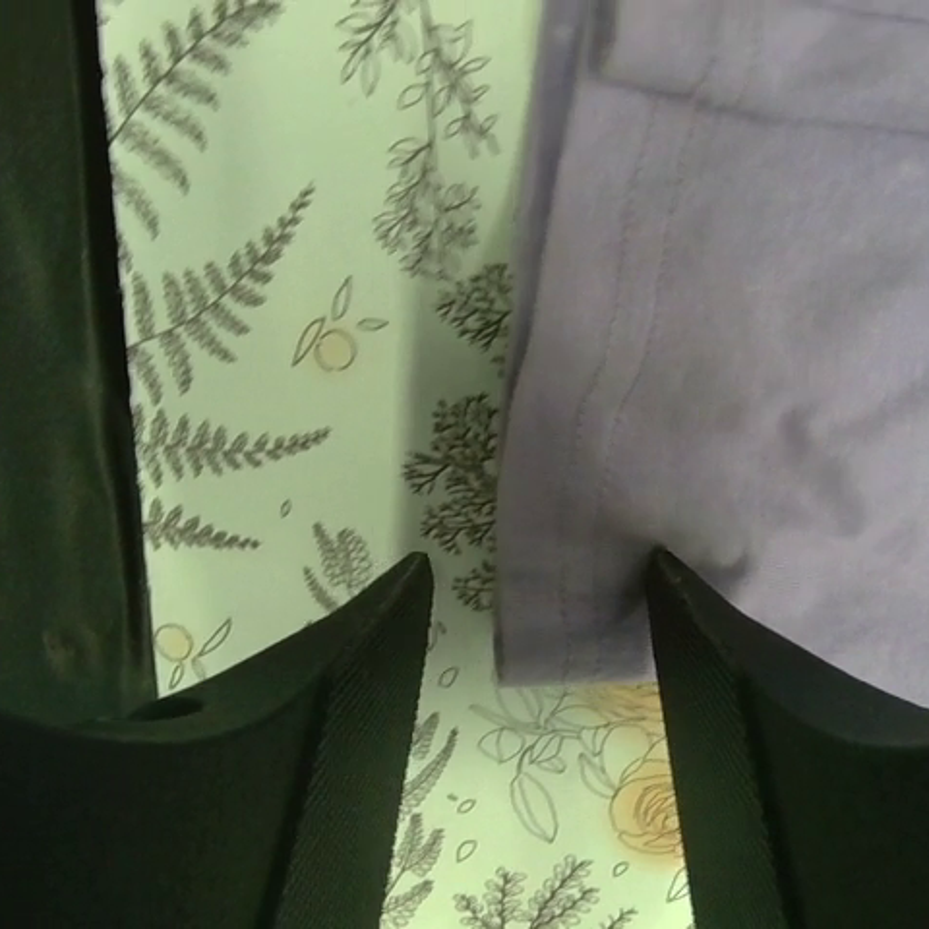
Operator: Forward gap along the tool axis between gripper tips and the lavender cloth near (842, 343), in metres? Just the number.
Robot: 0.026
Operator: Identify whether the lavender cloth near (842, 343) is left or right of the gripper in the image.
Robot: right
